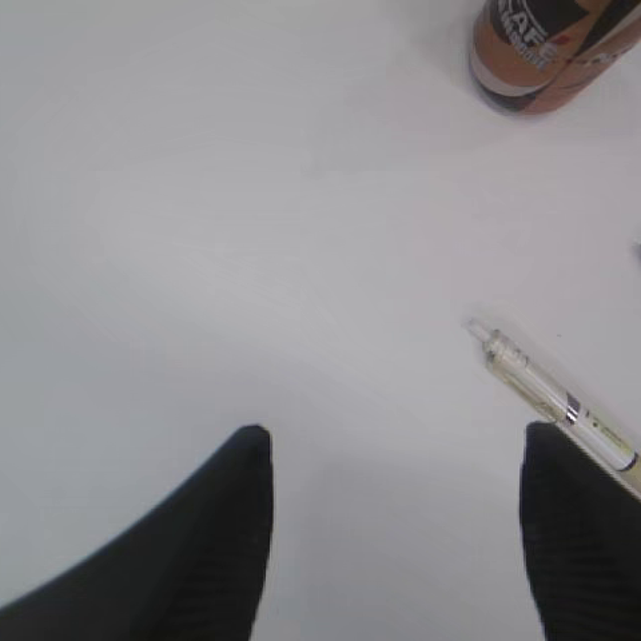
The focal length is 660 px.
The lateral and vertical move bringing the gripper in line with the coffee bottle located at [538, 50] is 2.1 in right and 2.8 in up.
The beige-grip pen located at [509, 363] lies at roughly 11.5 in from the camera.
To be level with the coffee bottle located at [538, 50], the gripper must still advance 6.6 in.
I need to move sideways to line up with the beige-grip pen located at [509, 363], and the move is 2.0 in right.
